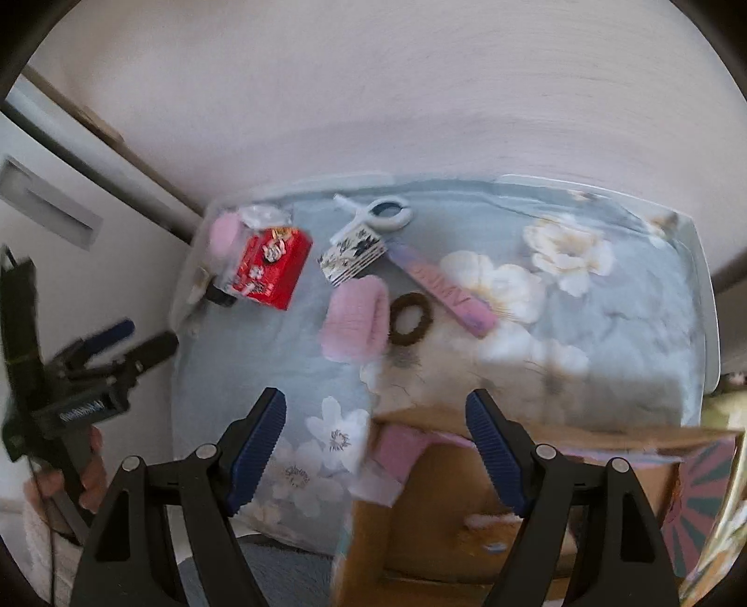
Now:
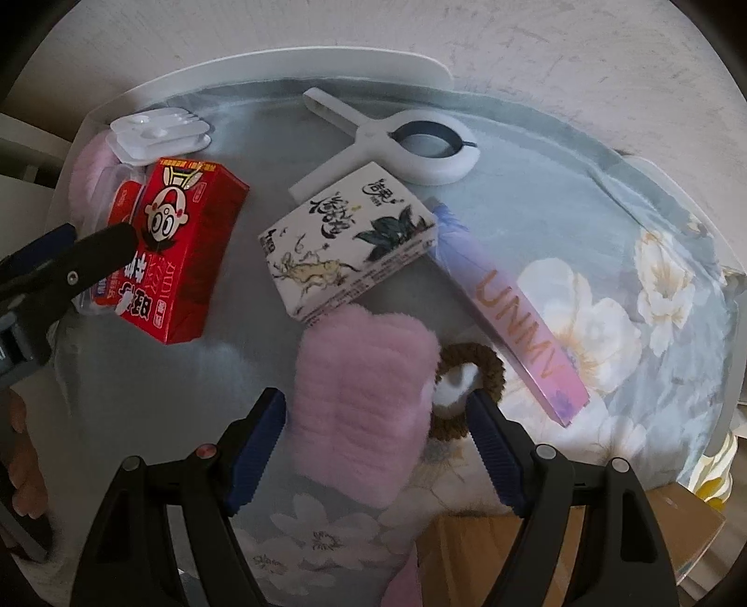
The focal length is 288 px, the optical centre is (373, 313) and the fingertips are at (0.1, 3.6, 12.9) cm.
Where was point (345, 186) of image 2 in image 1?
[350, 234]
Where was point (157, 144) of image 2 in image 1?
[266, 220]
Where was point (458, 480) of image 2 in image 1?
[421, 382]
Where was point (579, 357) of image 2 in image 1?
[491, 300]
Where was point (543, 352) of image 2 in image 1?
[451, 292]
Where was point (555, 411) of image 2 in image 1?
[471, 326]
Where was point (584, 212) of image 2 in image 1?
[483, 221]
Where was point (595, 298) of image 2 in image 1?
[497, 265]
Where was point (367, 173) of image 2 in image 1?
[359, 228]
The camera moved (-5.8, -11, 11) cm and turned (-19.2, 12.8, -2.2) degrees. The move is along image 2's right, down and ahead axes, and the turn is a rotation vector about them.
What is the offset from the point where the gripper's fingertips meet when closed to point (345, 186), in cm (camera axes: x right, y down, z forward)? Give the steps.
Match in image 1: (350, 234)
Lens distortion: small
Corrected for the turn = (350, 234) rotated by (19.2, -12.8, 2.2) degrees = (278, 104)
Shift in y = 104 - 186 = -82 px
Pixels from centre = 104 - 313 = -209 px
Depth = (focal length * move down - pixels from centre * move ahead) / shift = (288 * (-11) - (-209) * 11) / (-82) = (-3168 - (-2299)) / (-82) = -869 / (-82) = 10.6 cm
Right of the camera ≈ -1.1 cm
Down from the camera ≈ -5.1 cm
From the fingertips = (right, down, depth) - fingertips = (-1.1, -5.1, 10.6) - (0.1, 3.6, 12.9) = (-1.2, -8.7, -2.3) cm
Is that point where the fingertips would close? no
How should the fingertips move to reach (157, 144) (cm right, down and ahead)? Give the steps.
Match in image 1: (266, 220)
Lens distortion: too large to triangulate
Depth by eye ≈ 12.5 cm
Right of the camera ≈ -14.4 cm
Down from the camera ≈ -11.3 cm
From the fingertips = (right, down, depth) - fingertips = (-14.4, -11.3, 12.5) - (0.1, 3.6, 12.9) = (-14.5, -14.9, -0.4) cm
Is that point where the fingertips would close? no
